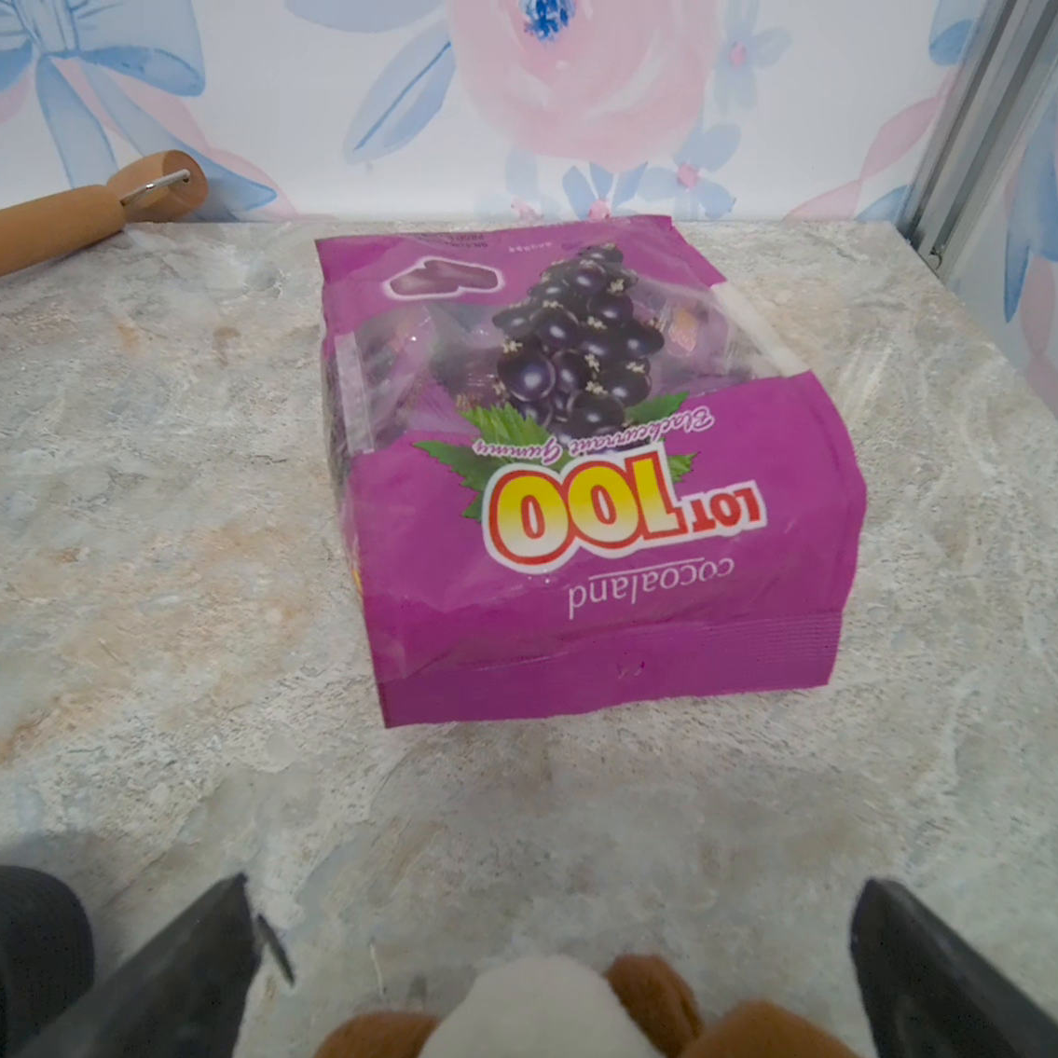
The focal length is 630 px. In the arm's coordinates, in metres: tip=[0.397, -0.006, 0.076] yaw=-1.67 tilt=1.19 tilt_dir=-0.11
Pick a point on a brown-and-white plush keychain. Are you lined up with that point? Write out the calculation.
Brown-and-white plush keychain: at (566, 1046)
Where the gripper would land if it went straight down: (563, 971)
Error right in the image ≈ 0.001 m
Error up in the image ≈ -0.011 m
Image right, in the arm's axes = (cos(yaw), sin(yaw)) = (cos(-1.67), sin(-1.67)) = (-0.099, -0.995)
Image up, in the arm's axes = (-sin(yaw), cos(yaw)) = (0.995, -0.099)
Move = error right × image right + error up × image up = 0.001 × (-0.099, -0.995) + (-0.011) × (0.995, -0.099) = (-0.011, 0.000) m
Goal = tip + move = (0.397, -0.006) + (-0.011, 0.000) = (0.386, -0.006) m
Distance to move = √((-0.011)² + 0.000²) = 0.011 m
Lined up (within 0.02 m)? 0.011 < 0.02, so yes
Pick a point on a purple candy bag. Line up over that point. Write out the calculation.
Purple candy bag: at (584, 465)
Where the gripper would land if it went straight down: (563, 971)
Error right in the image ≈ 0.003 m
Error up in the image ≈ 0.099 m
Image right, in the arm's axes = (cos(yaw), sin(yaw)) = (cos(-1.67), sin(-1.67)) = (-0.099, -0.995)
Image up, in the arm's axes = (-sin(yaw), cos(yaw)) = (0.995, -0.099)
Move = error right × image right + error up × image up = 0.003 × (-0.099, -0.995) + 0.099 × (0.995, -0.099) = (0.098, -0.013) m
Goal = tip + move = (0.397, -0.006) + (0.098, -0.013) = (0.495, -0.019) m
Distance to move = √(0.098² + (-0.013)²) = 0.099 m
Lined up to begin with (within 0.02 m)? 0.099 ≥ 0.02, so no
